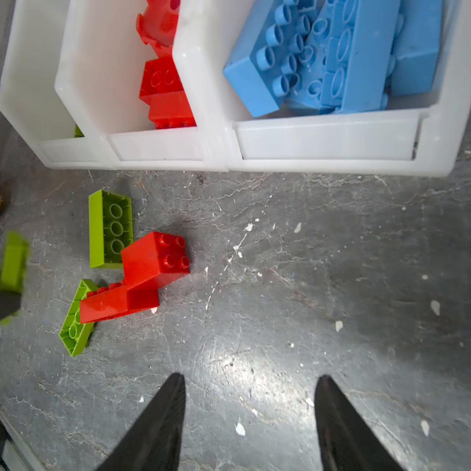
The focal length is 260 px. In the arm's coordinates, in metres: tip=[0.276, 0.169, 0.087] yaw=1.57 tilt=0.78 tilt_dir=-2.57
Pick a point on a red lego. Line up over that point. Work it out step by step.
Red lego: at (155, 260)
Where the gripper would land: (316, 344)
Gap right in the image ≈ -0.106 m
Gap up in the image ≈ 0.049 m
Image right, in the arm's axes = (cos(yaw), sin(yaw)) = (cos(1.57), sin(1.57)) = (0.001, 1.000)
Image up, in the arm's axes = (-sin(yaw), cos(yaw)) = (-1.000, 0.001)
Move = gap right × image right + gap up × image up = -0.106 × (0.001, 1.000) + 0.049 × (-1.000, 0.001) = (-0.049, -0.106) m
Target = tip + move = (0.276, 0.169) + (-0.049, -0.106) = (0.227, 0.063) m
Length of the move = √((-0.049)² + (-0.106)²) = 0.117 m
Lined up before moving (within 0.02 m)? 0.117 ≥ 0.02, so no
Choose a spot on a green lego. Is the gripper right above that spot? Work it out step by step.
Green lego: at (111, 216)
Where the gripper would land: (316, 344)
Gap right in the image ≈ -0.177 m
Gap up in the image ≈ 0.088 m
Image right, in the arm's axes = (cos(yaw), sin(yaw)) = (cos(1.57), sin(1.57)) = (0.001, 1.000)
Image up, in the arm's axes = (-sin(yaw), cos(yaw)) = (-1.000, 0.001)
Move = gap right × image right + gap up × image up = -0.177 × (0.001, 1.000) + 0.088 × (-1.000, 0.001) = (-0.088, -0.177) m
Target = tip + move = (0.276, 0.169) + (-0.088, -0.177) = (0.188, -0.008) m
Length of the move = √((-0.088)² + (-0.177)²) = 0.198 m
Lined up (within 0.02 m)? 0.198 ≥ 0.02, so no
